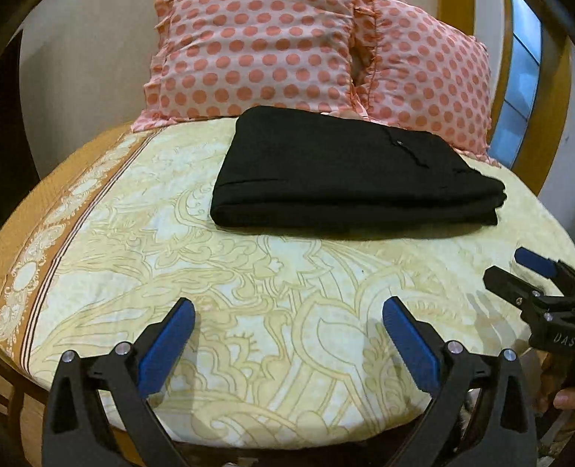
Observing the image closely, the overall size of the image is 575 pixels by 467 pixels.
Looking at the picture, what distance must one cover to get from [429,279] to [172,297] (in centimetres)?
17.6

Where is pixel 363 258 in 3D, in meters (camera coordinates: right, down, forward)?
(0.054, 0.018, 0.156)

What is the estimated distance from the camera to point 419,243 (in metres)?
0.171

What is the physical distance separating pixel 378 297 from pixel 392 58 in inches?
20.94

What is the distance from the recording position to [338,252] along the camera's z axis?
0.160 m

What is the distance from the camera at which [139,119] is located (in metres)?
0.417

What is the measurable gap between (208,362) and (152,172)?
0.235 m

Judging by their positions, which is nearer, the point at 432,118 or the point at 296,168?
the point at 296,168

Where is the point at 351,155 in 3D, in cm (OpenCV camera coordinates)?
(6.9, -8.6, 23.3)

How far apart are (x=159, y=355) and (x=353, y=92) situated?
21.55 inches

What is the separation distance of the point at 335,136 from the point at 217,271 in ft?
0.729

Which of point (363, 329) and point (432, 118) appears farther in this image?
point (432, 118)

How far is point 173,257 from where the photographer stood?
0.477 ft

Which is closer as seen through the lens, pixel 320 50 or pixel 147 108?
pixel 320 50

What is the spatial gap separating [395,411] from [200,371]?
101mm

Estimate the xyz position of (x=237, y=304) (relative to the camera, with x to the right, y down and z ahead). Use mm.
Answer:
(-29, 41, 124)

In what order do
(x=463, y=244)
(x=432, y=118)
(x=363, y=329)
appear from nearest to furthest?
(x=363, y=329) → (x=463, y=244) → (x=432, y=118)

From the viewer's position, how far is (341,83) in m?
0.402

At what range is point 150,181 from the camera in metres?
0.221

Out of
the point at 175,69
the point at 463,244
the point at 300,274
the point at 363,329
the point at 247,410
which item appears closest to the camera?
the point at 247,410

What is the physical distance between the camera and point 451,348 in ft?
0.198

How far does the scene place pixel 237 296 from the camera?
0.421ft

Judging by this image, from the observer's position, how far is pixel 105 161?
274mm
